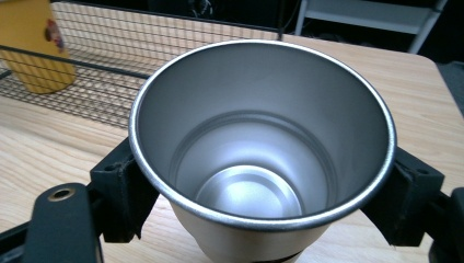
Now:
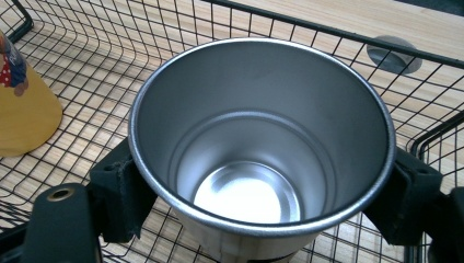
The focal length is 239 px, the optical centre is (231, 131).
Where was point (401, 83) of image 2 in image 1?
hidden
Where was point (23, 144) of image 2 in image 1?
[53, 83]
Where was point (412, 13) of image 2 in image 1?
[287, 38]
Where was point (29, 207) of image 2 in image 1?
[51, 111]
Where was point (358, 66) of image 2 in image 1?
hidden
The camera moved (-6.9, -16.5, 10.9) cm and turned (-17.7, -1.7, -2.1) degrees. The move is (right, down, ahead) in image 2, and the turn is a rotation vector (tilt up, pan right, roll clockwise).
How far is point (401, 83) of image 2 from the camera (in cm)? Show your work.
Same point in image 1: hidden, so can't triangulate
Estimated depth ≈ 20.6 cm
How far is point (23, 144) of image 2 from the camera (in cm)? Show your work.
Same point in image 1: (53, 83)
Lens distortion: small
Without the rotation = (53, 83) rotated by (17.7, 1.7, 2.1) degrees = (46, -7)
Shift in y = -7 − 144 = -151 px
Pixels from centre = -7 − 131 = -138 px
Depth = (focal length × move down − pixels from centre × move ahead) / shift = (239 × (-16.5) − (-138) × 10.9) / (-151) = (-3943.5 − (-1504.2)) / (-151) = -2439.3 / (-151) = 16.2 cm
